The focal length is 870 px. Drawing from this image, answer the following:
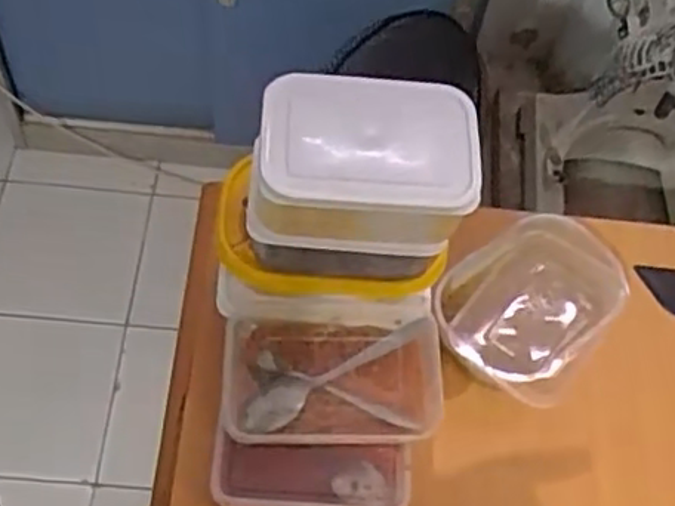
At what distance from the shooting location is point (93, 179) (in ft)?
5.593

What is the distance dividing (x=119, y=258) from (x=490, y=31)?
35.23 inches

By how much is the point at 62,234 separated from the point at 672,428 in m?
1.274

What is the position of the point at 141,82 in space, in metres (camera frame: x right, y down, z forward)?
(-0.440, -0.383, 1.939)

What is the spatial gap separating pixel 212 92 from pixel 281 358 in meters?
1.377

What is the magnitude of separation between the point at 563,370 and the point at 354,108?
0.345 meters

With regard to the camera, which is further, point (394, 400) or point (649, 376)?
point (649, 376)

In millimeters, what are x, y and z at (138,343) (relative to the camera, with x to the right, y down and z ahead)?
(-369, 169, 1604)

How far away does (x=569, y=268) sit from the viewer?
0.817 metres

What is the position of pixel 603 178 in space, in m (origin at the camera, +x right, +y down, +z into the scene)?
(0.525, -0.148, 1.712)

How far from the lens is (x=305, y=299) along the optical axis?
735 millimetres

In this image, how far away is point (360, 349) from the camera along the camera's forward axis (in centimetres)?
70.8

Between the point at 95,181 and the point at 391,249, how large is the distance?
1.194 m

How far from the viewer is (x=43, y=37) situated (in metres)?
1.708

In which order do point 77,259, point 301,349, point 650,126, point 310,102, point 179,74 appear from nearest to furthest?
1. point 310,102
2. point 301,349
3. point 650,126
4. point 77,259
5. point 179,74

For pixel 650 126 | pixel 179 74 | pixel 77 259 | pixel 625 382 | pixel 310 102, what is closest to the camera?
pixel 310 102

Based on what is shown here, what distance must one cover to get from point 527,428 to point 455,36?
0.804m

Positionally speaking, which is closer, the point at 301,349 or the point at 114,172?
the point at 301,349

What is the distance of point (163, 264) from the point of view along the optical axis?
176.0 centimetres

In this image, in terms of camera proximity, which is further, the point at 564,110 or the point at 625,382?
the point at 564,110

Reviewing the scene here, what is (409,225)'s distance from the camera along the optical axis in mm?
613

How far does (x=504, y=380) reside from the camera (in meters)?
0.816

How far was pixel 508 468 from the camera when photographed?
78.8 centimetres
